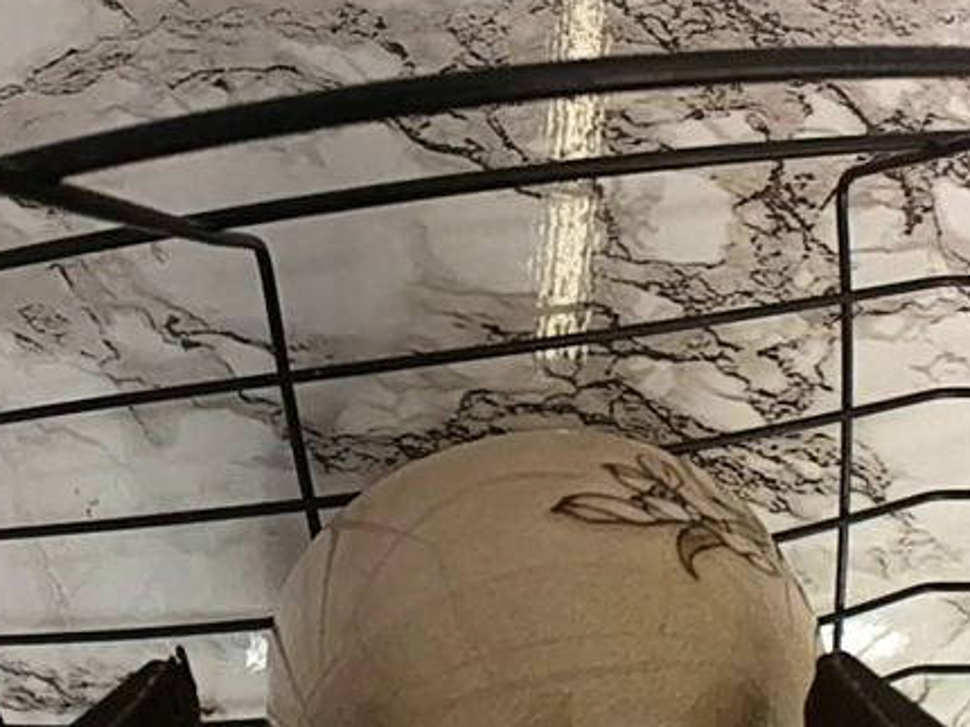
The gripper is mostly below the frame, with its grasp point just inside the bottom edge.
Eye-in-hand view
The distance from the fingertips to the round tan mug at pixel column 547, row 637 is 13mm.
